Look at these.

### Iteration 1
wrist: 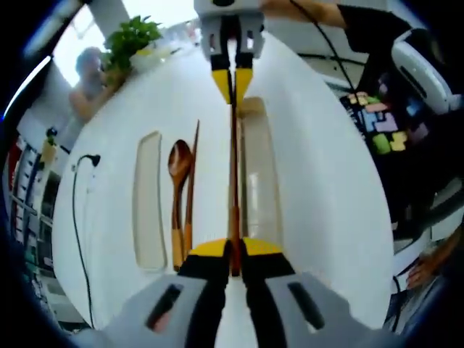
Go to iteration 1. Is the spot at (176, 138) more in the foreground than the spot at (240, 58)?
no
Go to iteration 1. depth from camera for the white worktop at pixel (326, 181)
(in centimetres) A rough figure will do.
16 centimetres

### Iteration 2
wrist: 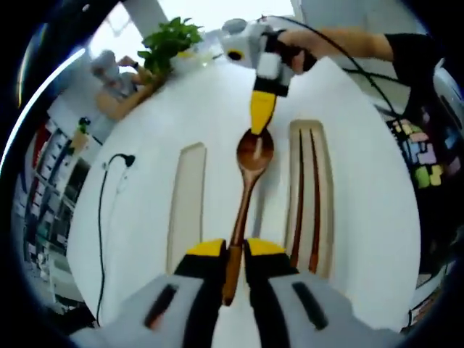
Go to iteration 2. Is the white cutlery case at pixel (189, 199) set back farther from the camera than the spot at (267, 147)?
yes
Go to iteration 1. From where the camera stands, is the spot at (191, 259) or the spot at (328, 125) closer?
the spot at (191, 259)
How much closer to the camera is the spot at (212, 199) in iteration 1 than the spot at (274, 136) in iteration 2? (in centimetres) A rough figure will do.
5 centimetres
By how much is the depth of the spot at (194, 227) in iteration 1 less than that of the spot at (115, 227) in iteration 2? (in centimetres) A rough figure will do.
8 centimetres
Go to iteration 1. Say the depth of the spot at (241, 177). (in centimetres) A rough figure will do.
18 centimetres
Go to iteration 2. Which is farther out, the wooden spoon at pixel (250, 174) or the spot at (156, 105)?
the spot at (156, 105)
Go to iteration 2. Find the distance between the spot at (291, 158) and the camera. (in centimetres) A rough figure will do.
20 centimetres
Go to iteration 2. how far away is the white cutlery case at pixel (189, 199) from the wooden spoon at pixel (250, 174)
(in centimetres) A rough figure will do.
11 centimetres
